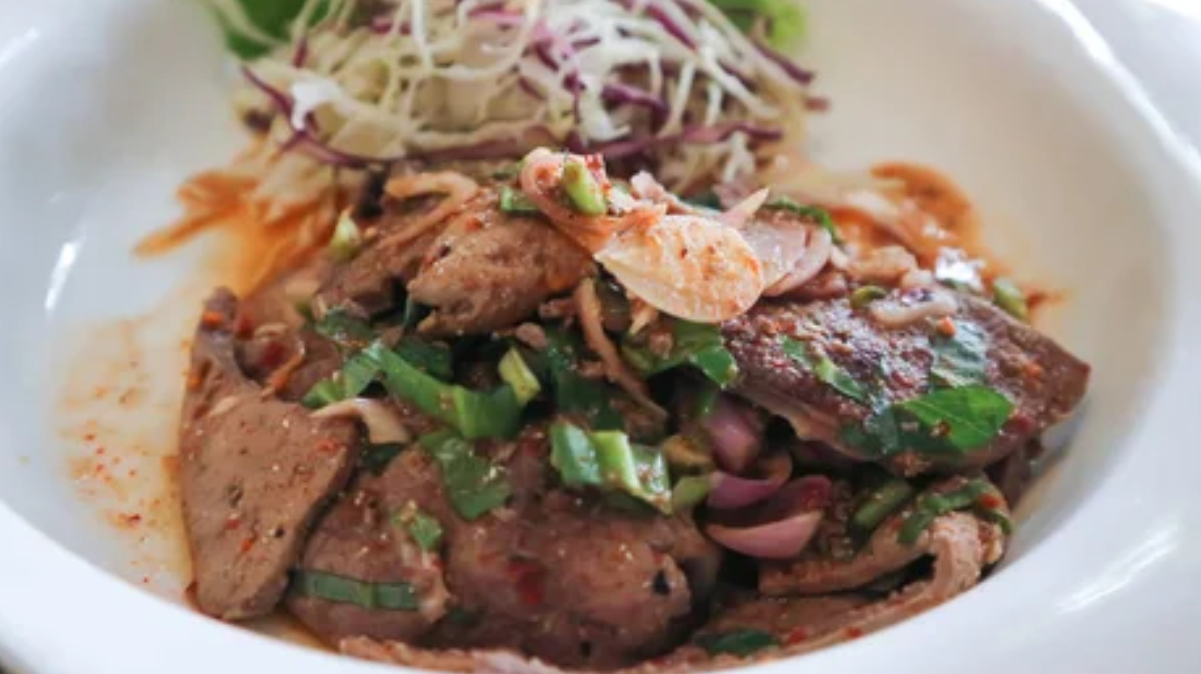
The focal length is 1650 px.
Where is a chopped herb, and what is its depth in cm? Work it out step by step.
Location: (423, 394)
Endpoints: (321, 378), (520, 418)
Span in pixels = sqrt((520 - 321)^2 + (418 - 378)^2) = 203 px
Physical span ≈ 2.8 cm
Distance from the camera = focal length * physical span / span in pixels = 1650 * 2.8 / 203 = 22.8 cm
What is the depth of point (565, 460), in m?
0.214
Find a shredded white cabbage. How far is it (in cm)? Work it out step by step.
Location: (520, 51)
Endpoints: (295, 24), (803, 87)
Span in pixels = sqrt((803 - 295)^2 + (87 - 24)^2) = 512 px
Physical span ≈ 9.9 cm
Distance from the camera = focal length * physical span / span in pixels = 1650 * 9.9 / 512 = 31.9 cm
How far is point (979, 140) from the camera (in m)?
0.311
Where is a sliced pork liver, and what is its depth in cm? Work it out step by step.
Location: (895, 371)
Endpoints: (730, 350), (1084, 386)
Span in pixels = sqrt((1084 - 730)^2 + (386 - 350)^2) = 356 px
Physical span ≈ 4.9 cm
Distance from the camera = focal length * physical span / span in pixels = 1650 * 4.9 / 356 = 22.7 cm
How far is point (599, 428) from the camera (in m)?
0.221
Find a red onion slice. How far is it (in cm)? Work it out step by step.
Location: (769, 536)
Endpoints: (709, 536), (816, 528)
Span in pixels = sqrt((816 - 709)^2 + (536 - 528)^2) = 107 px
Physical span ≈ 1.4 cm
Distance from the camera = focal length * physical span / span in pixels = 1650 * 1.4 / 107 = 21.6 cm
